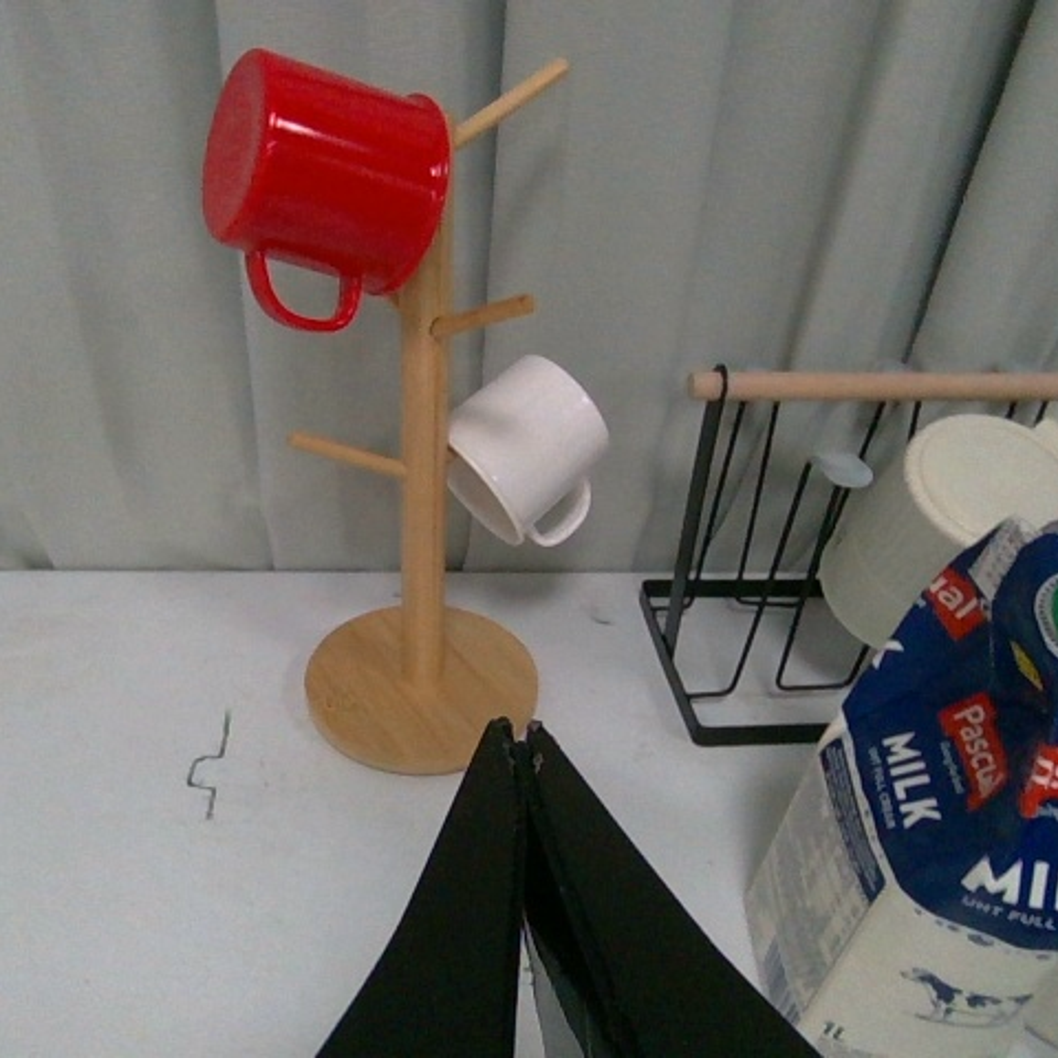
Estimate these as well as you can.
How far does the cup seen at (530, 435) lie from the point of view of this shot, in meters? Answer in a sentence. The camera sees the cup seen at (530, 435) at a depth of 0.406 m.
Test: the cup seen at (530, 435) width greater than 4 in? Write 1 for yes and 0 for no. 0
